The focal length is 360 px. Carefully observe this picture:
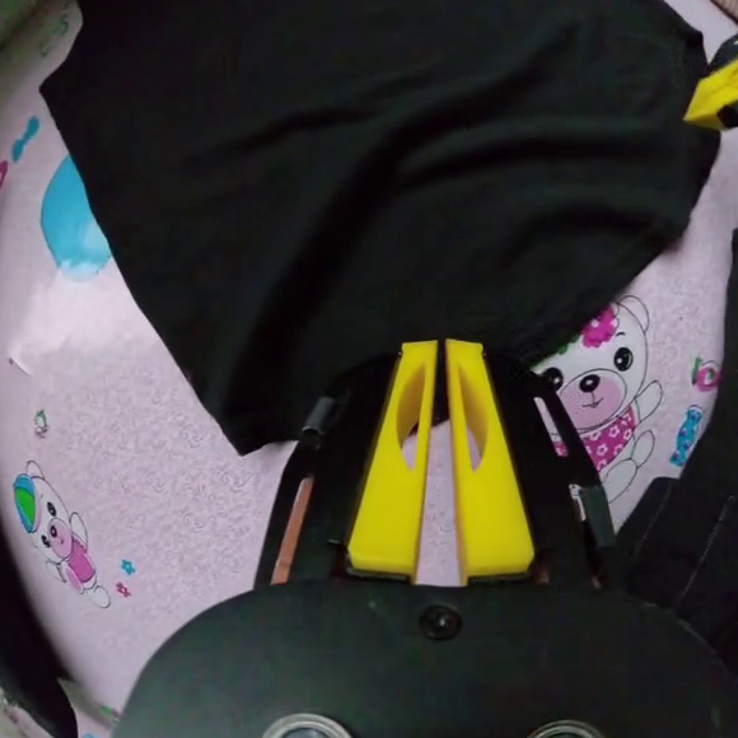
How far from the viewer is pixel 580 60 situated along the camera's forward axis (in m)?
0.16

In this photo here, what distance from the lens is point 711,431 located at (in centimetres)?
15.8

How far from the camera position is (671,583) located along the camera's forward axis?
13.8cm

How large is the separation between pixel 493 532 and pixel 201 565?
0.22 metres

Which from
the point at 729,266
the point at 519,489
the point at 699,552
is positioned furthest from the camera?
the point at 729,266

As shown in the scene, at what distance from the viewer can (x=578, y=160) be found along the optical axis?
0.542ft

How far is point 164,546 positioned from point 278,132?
27.0cm

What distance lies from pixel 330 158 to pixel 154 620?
348mm

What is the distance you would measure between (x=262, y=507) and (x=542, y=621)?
0.18m

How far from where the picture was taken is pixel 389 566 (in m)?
0.06

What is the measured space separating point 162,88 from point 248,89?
76 mm

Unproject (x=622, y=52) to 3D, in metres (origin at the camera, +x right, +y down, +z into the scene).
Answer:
(0.174, -0.232, 0.151)

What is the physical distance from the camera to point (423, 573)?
19.6cm

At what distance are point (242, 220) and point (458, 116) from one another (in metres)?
0.14

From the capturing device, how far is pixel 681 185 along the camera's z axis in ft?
0.51

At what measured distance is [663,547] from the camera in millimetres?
151

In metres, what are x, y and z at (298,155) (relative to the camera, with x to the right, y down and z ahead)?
(-0.044, -0.119, 0.181)

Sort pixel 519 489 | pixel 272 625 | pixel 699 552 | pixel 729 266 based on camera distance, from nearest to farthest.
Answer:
pixel 272 625 → pixel 519 489 → pixel 699 552 → pixel 729 266

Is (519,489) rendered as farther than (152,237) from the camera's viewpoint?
No

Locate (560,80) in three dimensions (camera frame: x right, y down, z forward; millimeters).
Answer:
(115, -185, 160)

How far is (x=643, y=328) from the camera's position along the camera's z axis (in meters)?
0.17

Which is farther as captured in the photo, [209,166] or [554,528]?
[209,166]

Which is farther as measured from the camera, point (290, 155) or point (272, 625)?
point (290, 155)
